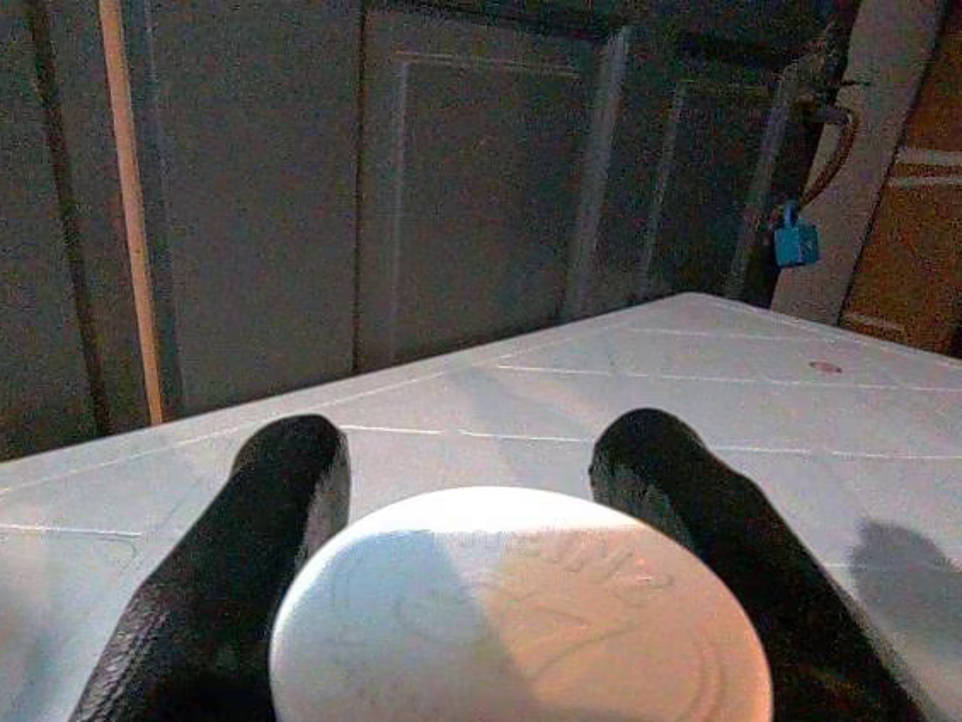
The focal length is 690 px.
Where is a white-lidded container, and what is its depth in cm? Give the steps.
Position in the image: (520, 656)
Edge pixels: (269, 652), (763, 652)
Apparent span = 763 - 269 = 494 px
Physical span ≈ 4.1 cm
Depth = focal length * physical span / apparent span = 690 * 4.1 / 494 = 5.7 cm
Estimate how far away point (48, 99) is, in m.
0.321
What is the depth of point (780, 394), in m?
0.489
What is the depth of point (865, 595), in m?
0.287
